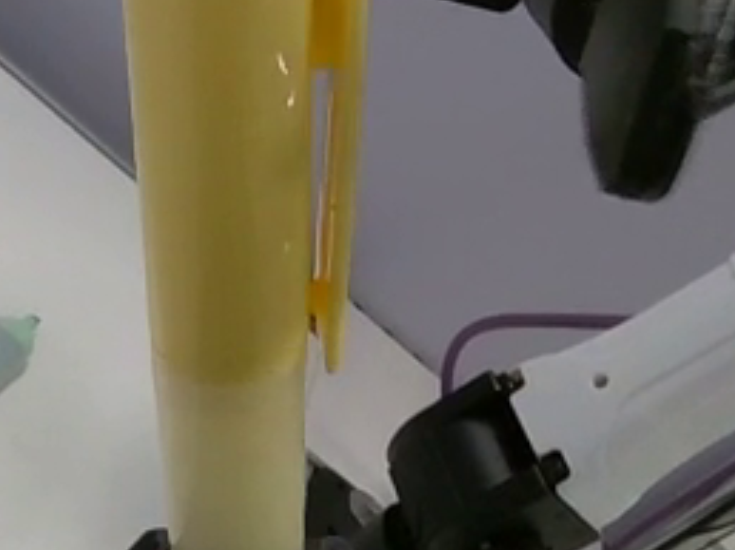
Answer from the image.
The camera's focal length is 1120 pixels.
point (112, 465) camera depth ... 0.501 meters
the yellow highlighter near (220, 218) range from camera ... 0.090 meters
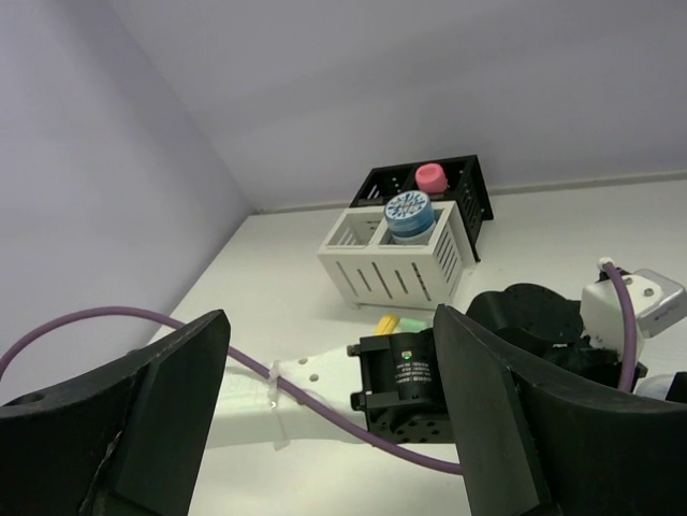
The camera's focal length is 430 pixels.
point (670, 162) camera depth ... 0.637 meters
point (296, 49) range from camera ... 0.766 meters
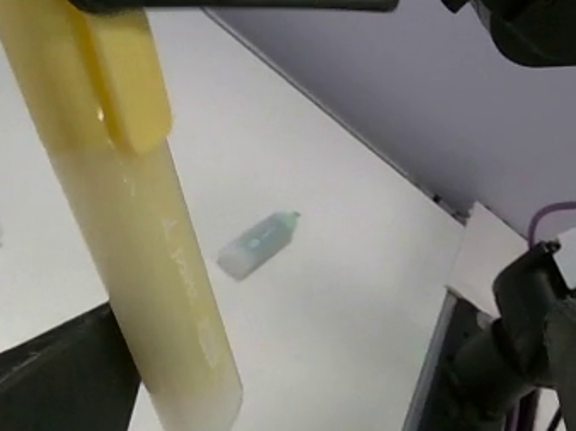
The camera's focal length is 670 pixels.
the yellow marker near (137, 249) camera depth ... 0.124 meters
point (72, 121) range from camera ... 0.113 meters
